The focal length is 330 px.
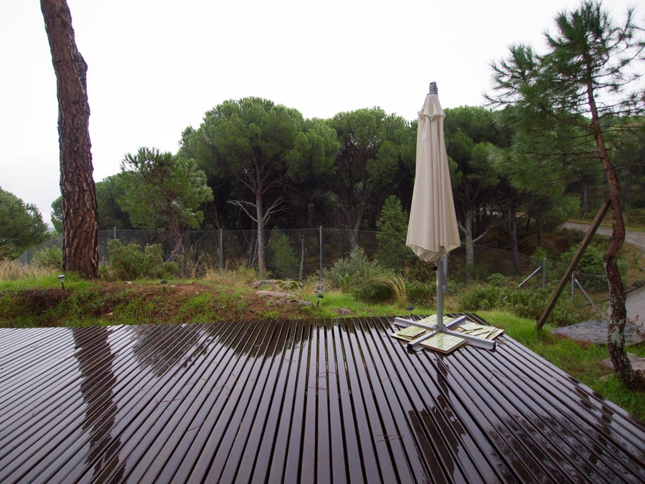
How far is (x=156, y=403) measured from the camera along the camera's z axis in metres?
1.46

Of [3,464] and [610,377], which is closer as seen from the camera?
[3,464]

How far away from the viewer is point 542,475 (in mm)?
1003

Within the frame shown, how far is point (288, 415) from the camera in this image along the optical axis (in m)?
1.33

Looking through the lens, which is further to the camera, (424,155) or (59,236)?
(59,236)

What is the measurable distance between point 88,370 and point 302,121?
10.5m

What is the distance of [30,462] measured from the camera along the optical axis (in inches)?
43.0

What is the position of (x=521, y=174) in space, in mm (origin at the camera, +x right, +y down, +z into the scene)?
(1812, -612, 3027)

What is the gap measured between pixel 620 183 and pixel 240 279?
5647mm

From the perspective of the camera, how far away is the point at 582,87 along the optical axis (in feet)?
8.84

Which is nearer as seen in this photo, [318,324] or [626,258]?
[318,324]

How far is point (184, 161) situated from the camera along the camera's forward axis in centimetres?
809

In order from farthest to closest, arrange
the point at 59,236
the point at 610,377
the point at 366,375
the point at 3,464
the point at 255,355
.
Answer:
the point at 59,236 > the point at 610,377 > the point at 255,355 > the point at 366,375 > the point at 3,464

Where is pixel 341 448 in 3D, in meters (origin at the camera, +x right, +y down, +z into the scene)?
(0.06, 0.70, 1.12)

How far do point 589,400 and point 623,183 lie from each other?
2.21 metres

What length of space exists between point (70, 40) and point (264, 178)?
20.8 feet

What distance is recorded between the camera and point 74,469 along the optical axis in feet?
3.46

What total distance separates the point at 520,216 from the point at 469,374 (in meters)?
11.6

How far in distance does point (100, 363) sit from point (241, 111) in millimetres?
9780

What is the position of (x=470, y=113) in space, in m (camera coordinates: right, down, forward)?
(4.74, -4.09, 10.60)

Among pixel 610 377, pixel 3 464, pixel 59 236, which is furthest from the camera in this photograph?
pixel 59 236

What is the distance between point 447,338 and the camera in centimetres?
219

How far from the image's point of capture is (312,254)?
11.2 m
